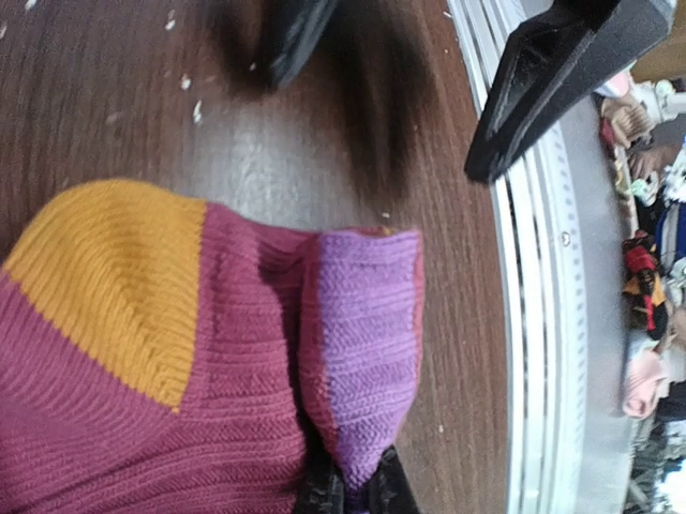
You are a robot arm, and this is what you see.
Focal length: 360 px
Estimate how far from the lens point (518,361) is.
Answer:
0.172 m
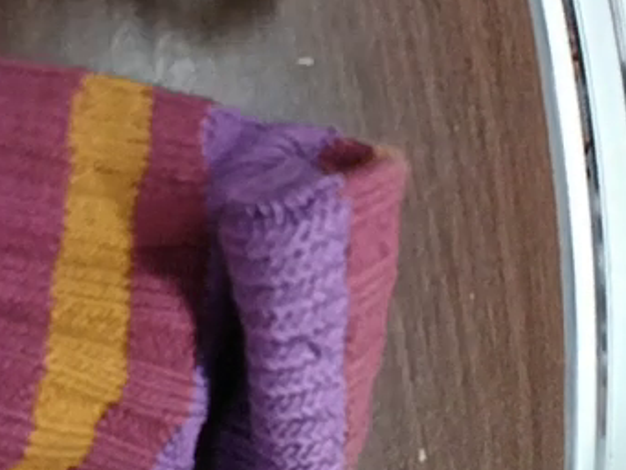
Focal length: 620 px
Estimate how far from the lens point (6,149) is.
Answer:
0.072 m
